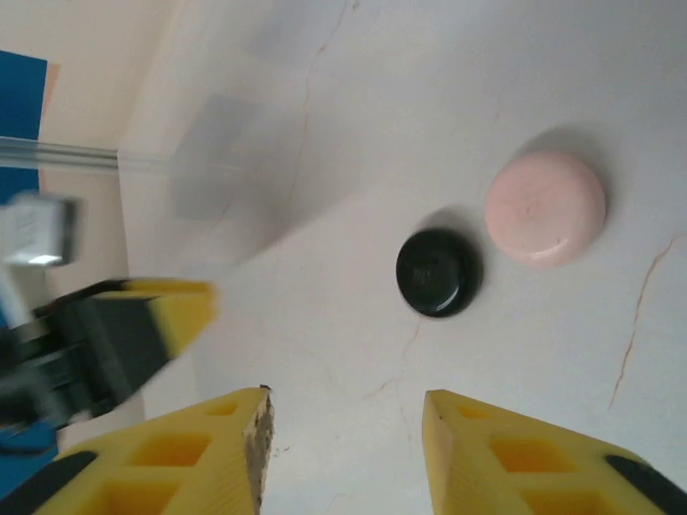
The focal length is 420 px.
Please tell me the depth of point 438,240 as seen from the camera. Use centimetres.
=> About 21.4 centimetres
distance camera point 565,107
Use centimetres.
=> About 18.2 centimetres
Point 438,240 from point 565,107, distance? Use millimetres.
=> About 81 millimetres
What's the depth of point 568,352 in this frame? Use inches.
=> About 7.3 inches
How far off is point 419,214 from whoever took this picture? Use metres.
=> About 0.247 metres
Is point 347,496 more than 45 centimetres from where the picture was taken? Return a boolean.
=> False
